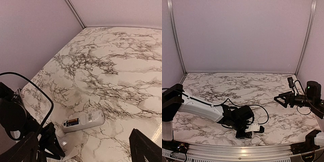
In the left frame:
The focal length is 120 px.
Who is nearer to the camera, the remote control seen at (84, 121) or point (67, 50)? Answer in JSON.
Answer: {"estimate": "remote control seen at (84, 121)"}
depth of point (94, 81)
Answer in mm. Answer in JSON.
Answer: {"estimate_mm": 444}
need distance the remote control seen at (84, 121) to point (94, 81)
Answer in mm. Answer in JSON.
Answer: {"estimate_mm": 173}
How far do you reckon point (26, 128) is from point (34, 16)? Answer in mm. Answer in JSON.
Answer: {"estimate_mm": 753}
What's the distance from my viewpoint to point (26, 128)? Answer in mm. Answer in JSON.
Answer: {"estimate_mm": 250}
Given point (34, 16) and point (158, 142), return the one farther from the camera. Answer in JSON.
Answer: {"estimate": "point (34, 16)"}
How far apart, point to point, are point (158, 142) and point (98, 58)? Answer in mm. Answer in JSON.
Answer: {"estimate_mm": 412}
